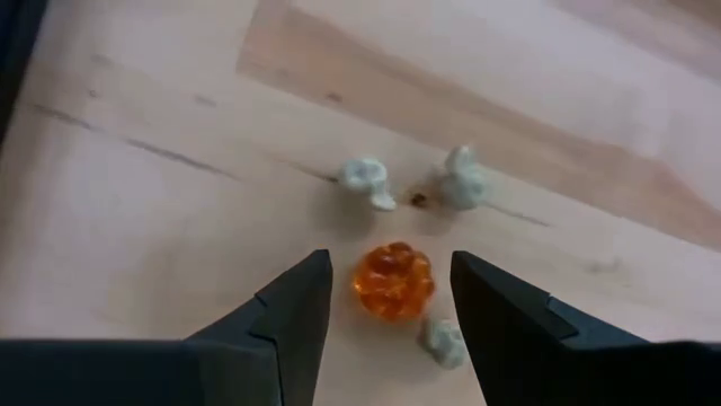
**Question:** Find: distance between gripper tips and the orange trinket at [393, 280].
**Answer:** 0.006 metres

